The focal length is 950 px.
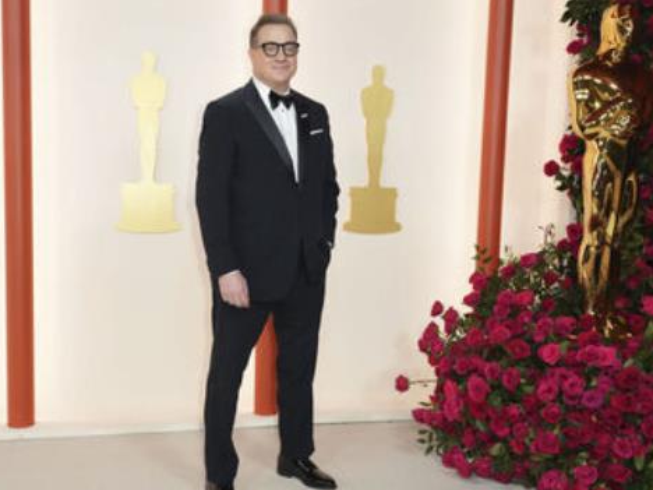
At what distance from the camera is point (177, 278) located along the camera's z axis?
12.0 ft

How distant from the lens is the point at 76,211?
3525mm

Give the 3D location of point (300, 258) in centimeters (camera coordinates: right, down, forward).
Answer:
(-8, 4, 286)

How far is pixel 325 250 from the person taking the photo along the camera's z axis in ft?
9.59

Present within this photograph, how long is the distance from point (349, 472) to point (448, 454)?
1.12ft

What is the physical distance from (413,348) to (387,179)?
720mm

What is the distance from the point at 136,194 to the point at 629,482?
199 centimetres

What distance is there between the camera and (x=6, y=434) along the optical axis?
3.44 metres

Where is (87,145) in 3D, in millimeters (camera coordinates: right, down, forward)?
(-889, -368, 3501)

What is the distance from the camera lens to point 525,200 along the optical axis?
406 centimetres

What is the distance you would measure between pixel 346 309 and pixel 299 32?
112 cm

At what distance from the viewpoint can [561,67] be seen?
13.1 feet

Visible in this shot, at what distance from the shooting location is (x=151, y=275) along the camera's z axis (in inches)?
143

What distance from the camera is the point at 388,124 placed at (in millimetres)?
3845

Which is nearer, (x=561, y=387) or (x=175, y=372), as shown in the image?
(x=561, y=387)

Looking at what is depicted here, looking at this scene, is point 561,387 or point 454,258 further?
point 454,258

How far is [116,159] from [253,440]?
3.83 feet

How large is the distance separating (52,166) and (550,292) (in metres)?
1.91

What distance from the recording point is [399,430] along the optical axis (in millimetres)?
3698

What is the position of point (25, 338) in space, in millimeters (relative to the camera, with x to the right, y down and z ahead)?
(-1107, 344, 3453)

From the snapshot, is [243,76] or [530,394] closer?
[530,394]
